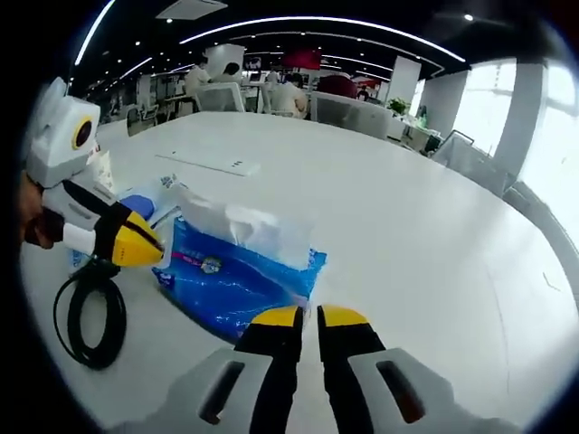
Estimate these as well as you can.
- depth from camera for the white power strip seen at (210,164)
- 33.7 centimeters.
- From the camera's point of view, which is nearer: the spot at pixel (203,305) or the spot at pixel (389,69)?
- The spot at pixel (203,305).
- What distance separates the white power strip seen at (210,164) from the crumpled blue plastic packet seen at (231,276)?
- 28.2 centimeters.
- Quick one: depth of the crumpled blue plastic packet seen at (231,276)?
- 14.2 centimeters.
